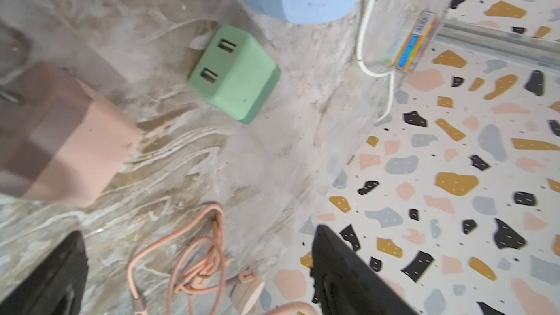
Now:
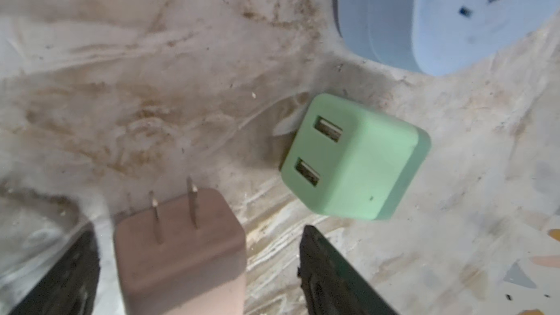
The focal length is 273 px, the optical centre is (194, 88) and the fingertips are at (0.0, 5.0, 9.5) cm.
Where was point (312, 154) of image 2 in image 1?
[214, 63]
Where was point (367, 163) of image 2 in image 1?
[246, 72]
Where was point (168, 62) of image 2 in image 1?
out of view
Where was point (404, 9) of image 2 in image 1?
out of view
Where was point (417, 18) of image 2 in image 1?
out of view
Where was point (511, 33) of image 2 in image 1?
[326, 13]
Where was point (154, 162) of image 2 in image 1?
[102, 31]
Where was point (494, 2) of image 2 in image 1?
out of view
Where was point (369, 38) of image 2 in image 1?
out of view
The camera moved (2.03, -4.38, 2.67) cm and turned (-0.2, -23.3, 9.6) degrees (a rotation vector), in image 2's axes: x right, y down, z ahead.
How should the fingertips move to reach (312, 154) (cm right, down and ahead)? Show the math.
Match in image 1: (214, 63)
Lens distortion: small
Without the rotation = (214, 63) rotated by (0.2, 23.3, -9.6) degrees = (330, 45)
Disparity in y = 45 − 154 = -109 px
Pixels from centre = 45 − 88 = -43 px
Depth = (focal length × move down − pixels from centre × move ahead) / disparity = (273 × (-4.38) − (-43) × 2.67) / (-109) = (-1195.74 − (-114.81)) / (-109) = -1080.93 / (-109) = 9.9 cm
Right of the camera ≈ 4.3 cm
Down from the camera ≈ 2.2 cm
From the fingertips = (right, down, depth) − fingertips = (4.3, 2.2, 9.9) − (0.0, 5.0, 9.5) = (4.3, -2.8, 0.4) cm
Would closing now pinch that exact spot? no
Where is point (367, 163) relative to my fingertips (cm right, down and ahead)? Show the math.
Match in image 1: (246, 72)
Lens distortion: small
Without the rotation = (246, 72) rotated by (0.2, 23.3, -9.6) degrees = (374, 47)
Disparity in y = 47 − 163 = -116 px
Pixels from centre = 47 − 88 = -41 px
Depth = (focal length × move down − pixels from centre × move ahead) / disparity = (273 × (-4.38) − (-41) × 2.67) / (-116) = (-1195.74 − (-109.47)) / (-116) = -1086.27 / (-116) = 9.4 cm
Right of the camera ≈ 6.0 cm
Down from the camera ≈ 2.4 cm
From the fingertips = (right, down, depth) − fingertips = (6.0, 2.4, 9.4) − (0.0, 5.0, 9.5) = (6.0, -2.6, -0.1) cm
Would closing now pinch that exact spot? no
